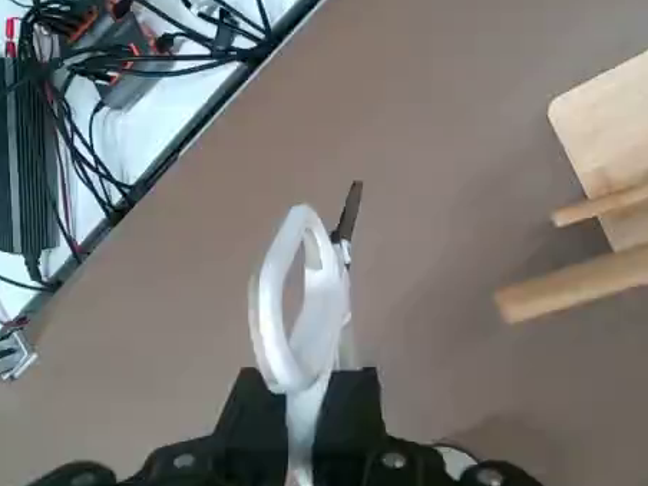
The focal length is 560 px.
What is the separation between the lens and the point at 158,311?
26.85 inches

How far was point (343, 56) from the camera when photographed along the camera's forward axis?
511mm

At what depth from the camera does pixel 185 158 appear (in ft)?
2.035

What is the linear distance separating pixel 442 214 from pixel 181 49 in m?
0.336

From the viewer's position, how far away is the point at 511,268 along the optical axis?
1.551ft

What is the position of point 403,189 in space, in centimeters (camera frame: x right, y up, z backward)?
(7.3, 4.9, -50.6)

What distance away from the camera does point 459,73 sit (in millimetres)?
463

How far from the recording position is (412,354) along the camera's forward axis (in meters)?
0.532

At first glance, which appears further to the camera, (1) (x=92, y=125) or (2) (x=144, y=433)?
(2) (x=144, y=433)

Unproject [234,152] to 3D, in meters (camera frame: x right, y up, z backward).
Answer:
(-0.094, 0.096, -0.588)

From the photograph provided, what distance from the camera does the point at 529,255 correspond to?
0.463 metres

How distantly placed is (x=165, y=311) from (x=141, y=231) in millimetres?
101

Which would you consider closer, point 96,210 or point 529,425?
point 529,425

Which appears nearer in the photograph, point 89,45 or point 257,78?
point 257,78

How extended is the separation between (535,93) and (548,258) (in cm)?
13.6

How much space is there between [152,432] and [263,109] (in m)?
0.440

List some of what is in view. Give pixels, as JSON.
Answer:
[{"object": "scissors", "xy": [296, 304]}]

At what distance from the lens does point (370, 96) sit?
1.659ft
